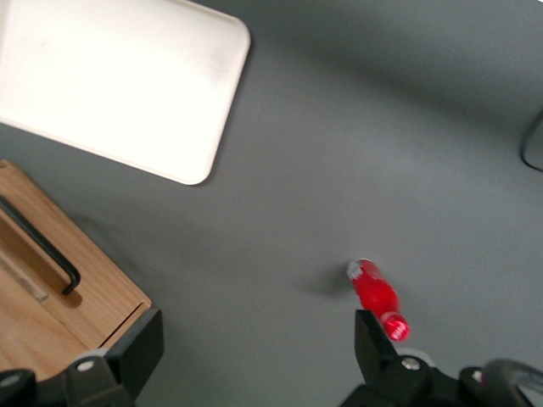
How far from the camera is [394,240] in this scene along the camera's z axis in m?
0.560

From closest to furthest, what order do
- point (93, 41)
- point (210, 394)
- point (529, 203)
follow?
point (93, 41) → point (529, 203) → point (210, 394)

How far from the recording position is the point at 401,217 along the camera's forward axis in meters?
0.552

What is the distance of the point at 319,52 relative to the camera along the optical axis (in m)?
0.508

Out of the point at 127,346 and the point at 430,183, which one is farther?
the point at 430,183

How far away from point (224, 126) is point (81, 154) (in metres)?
0.244

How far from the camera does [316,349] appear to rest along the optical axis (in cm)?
59.8

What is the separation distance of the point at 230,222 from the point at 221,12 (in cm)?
33.2

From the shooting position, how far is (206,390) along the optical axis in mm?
617

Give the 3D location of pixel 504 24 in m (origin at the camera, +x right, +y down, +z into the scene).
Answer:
(0.351, -0.276, 0.497)

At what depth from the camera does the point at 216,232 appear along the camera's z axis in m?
0.560

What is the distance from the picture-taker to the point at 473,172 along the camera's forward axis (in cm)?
53.8

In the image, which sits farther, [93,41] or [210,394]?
[210,394]

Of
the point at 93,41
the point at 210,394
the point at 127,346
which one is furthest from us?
the point at 210,394

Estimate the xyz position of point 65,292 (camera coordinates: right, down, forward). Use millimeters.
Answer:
(-282, 120, 436)

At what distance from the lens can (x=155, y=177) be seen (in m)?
0.543

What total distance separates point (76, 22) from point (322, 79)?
15.46 inches

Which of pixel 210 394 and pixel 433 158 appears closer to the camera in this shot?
pixel 433 158

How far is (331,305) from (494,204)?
1.070ft

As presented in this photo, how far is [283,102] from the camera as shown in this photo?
521 millimetres

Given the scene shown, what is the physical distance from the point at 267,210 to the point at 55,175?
36.1cm

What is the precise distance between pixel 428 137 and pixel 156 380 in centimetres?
65.4

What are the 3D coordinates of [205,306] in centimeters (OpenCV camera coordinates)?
(-12.6, 18.5, 58.5)
